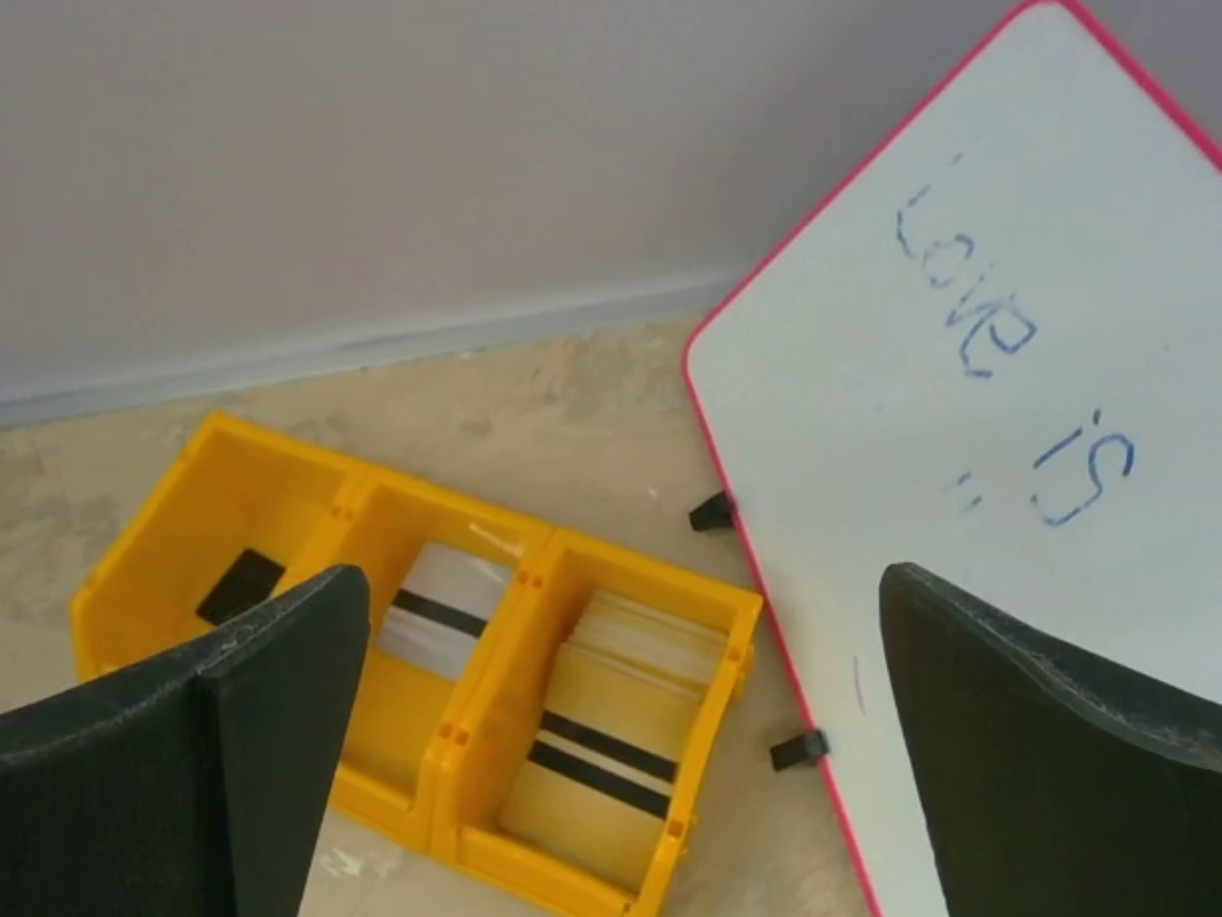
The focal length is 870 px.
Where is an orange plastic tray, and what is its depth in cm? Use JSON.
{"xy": [290, 469], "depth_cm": 53.7}
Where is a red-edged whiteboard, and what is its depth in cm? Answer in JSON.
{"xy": [1127, 399], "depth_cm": 35.5}
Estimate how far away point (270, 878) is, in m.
0.11
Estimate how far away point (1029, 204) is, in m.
0.40
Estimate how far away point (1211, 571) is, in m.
0.32
